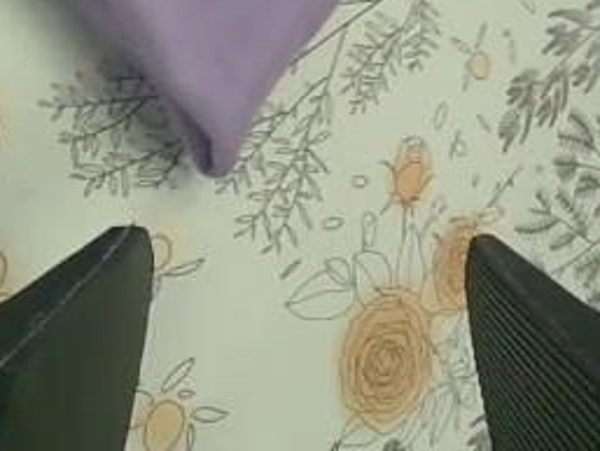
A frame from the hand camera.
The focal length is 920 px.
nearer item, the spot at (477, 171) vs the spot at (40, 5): The spot at (40, 5)
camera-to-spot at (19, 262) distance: 19.5 cm
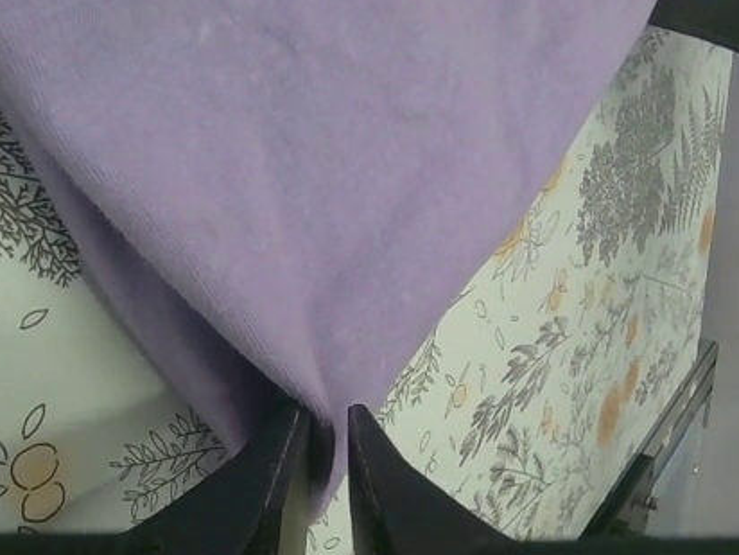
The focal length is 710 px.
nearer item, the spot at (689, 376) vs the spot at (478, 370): The spot at (478, 370)
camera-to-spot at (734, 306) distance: 64.2 cm
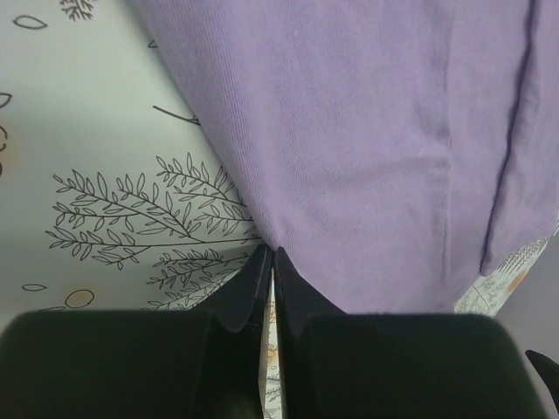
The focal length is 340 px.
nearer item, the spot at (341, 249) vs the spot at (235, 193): The spot at (235, 193)
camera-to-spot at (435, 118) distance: 16.4 cm
